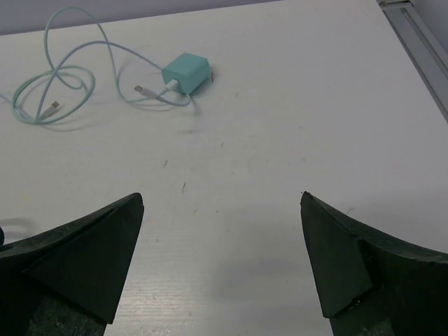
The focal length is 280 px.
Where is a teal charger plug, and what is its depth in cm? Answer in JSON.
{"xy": [186, 72], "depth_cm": 32.0}
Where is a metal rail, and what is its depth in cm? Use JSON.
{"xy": [420, 42], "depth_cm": 36.5}
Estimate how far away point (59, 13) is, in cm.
45.2
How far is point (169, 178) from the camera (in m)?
0.280
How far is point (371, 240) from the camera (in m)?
0.085
